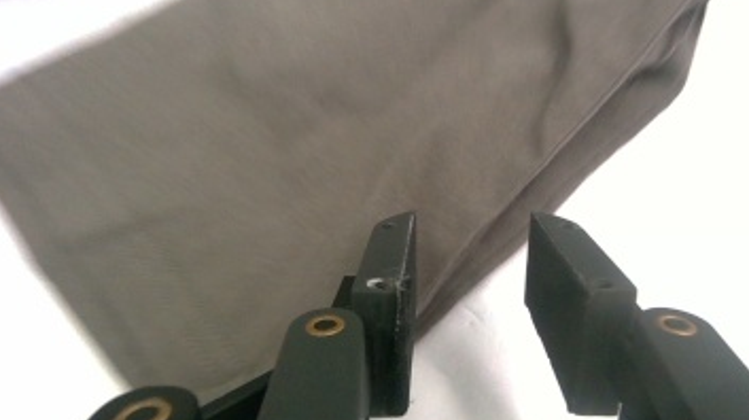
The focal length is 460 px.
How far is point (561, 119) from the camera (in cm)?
15.9
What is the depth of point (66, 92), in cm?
17.5
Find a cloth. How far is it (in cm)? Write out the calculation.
Location: (319, 102)
Endpoints: (32, 248), (696, 33)
Apparent size = √((696 − 32)² + (248 − 33)²) = 698 px
Actual size ≈ 24.4 cm
Distance = focal length × actual size ÷ apparent size = 460 × 24.4 ÷ 698 = 16.1 cm
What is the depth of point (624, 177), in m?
0.145
